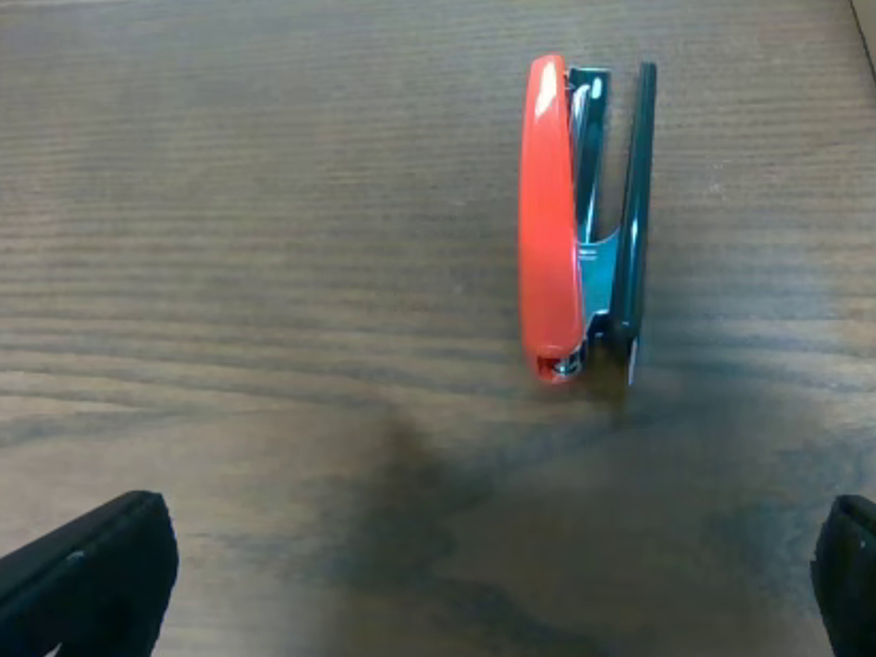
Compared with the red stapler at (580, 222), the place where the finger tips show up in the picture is lower.
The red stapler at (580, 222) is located 11.1 cm from the end effector's fingertips.
